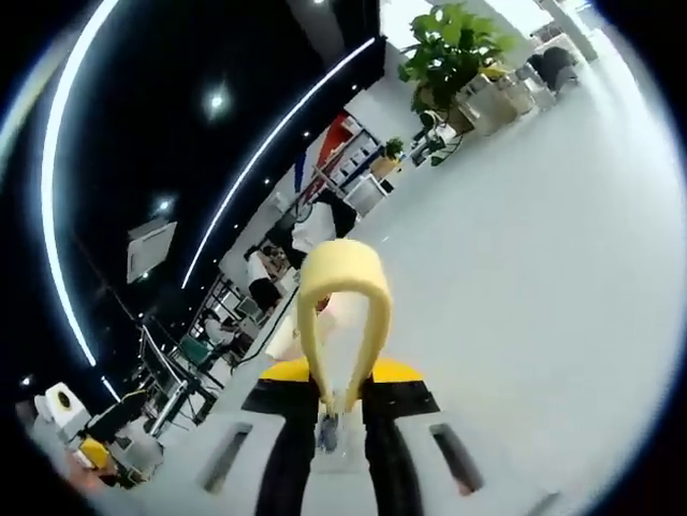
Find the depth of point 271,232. The depth is 3971 mm.
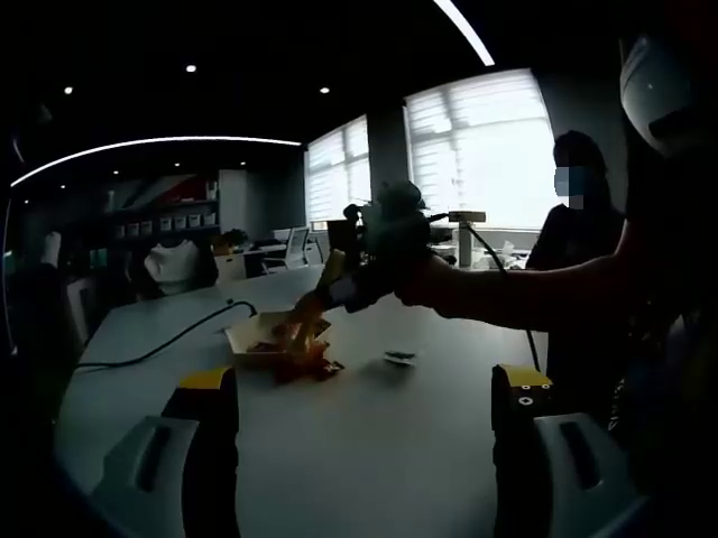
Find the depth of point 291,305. The depth is 650 mm.
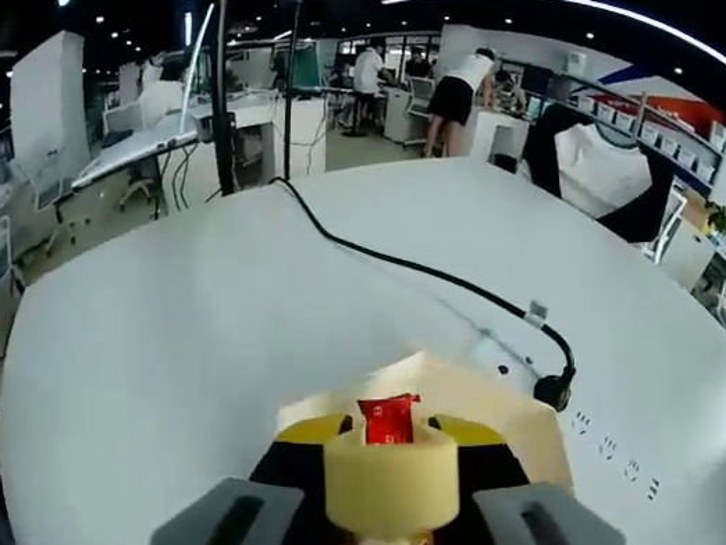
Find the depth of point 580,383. The depth is 213 mm.
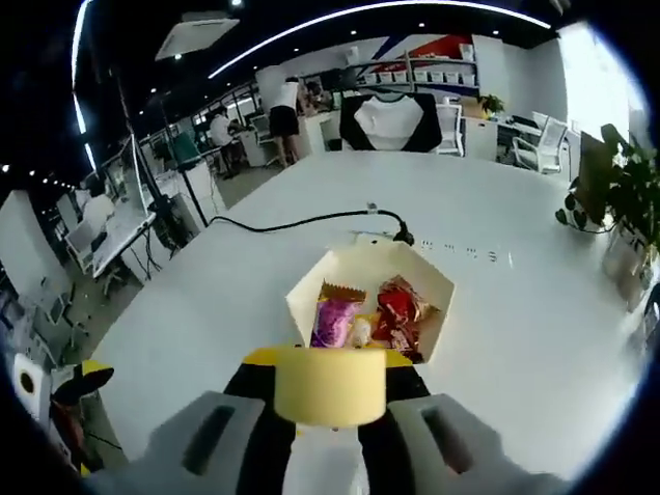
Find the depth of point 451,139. The depth is 1679 mm.
